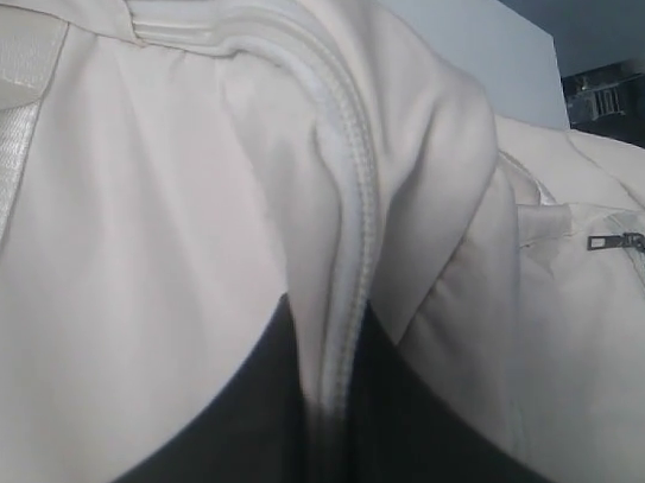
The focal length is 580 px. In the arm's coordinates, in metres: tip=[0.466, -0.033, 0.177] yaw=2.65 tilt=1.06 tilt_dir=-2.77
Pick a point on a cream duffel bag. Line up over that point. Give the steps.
Cream duffel bag: pixel (175, 218)
Going straight down, the gripper lands at: (65, 360)
Error right in the image ~ 0.032 m
Error up in the image ~ 0.051 m
Image right, in the arm's axes = (cos(yaw), sin(yaw)) = (cos(2.65), sin(2.65)) = (-0.882, 0.472)
Image up, in the arm's axes = (-sin(yaw), cos(yaw)) = (-0.472, -0.882)
Move = error right * image right + error up * image up = 0.032 * (-0.882, 0.472) + 0.051 * (-0.472, -0.882) = (-0.052, -0.030) m
Target = tip + move = (0.466, -0.033) + (-0.052, -0.030) = (0.414, -0.063) m
Length of the move = sqrt((-0.052)**2 + (-0.030)**2) = 0.060 m
Lined up before the move (within 0.02 m)? 0.060 >= 0.02, so no
